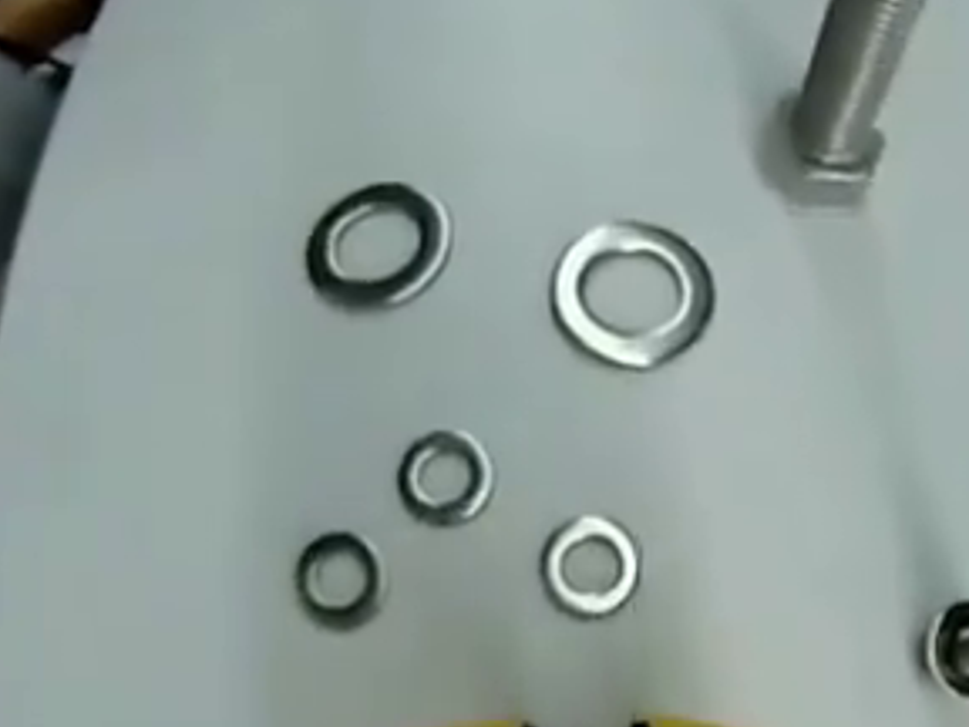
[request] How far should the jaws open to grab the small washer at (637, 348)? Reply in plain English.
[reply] About 35mm.
